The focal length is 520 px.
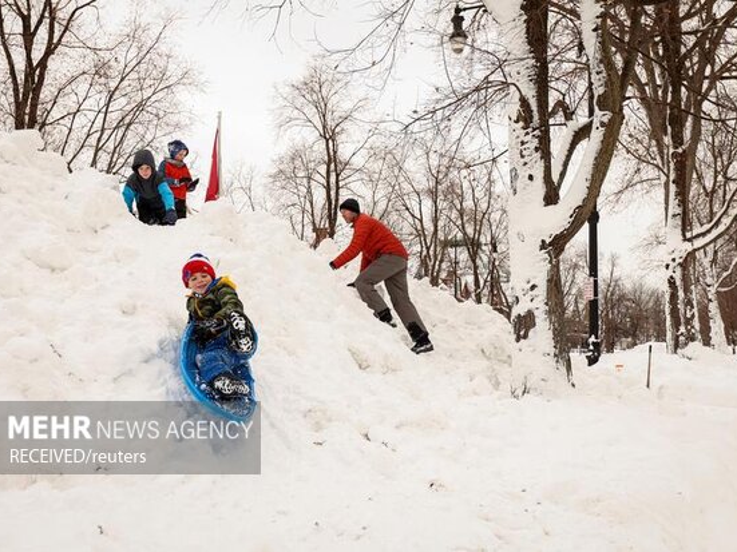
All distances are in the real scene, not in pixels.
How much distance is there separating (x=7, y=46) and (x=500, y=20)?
1266 cm

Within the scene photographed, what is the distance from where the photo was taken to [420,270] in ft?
99.3

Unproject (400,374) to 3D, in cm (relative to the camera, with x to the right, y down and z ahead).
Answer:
(36, 111, 589)

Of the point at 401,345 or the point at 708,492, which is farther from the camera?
the point at 401,345

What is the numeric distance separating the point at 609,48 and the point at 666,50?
8.85m

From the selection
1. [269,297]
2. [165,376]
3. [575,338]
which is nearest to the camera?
[165,376]

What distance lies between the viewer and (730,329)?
42.0 metres

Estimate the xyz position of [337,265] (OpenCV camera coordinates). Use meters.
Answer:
(-0.42, -0.14, 7.13)

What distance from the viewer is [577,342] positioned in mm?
65255

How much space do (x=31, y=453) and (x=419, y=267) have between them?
2771cm

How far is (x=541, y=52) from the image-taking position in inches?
272

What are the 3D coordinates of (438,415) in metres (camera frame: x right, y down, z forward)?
(0.66, 1.31, 4.93)

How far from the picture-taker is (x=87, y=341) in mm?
4374

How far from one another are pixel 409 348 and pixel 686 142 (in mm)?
11484

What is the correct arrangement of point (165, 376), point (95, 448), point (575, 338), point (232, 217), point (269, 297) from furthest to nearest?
point (575, 338) > point (232, 217) > point (269, 297) > point (165, 376) > point (95, 448)

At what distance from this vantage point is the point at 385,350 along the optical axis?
6044 millimetres

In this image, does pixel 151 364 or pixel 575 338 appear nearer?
pixel 151 364

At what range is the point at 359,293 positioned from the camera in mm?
7195

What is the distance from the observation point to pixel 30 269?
16.7 feet

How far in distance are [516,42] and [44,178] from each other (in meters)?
6.40

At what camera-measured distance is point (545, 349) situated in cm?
633

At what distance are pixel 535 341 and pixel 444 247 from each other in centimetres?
2205

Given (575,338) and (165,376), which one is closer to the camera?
(165,376)
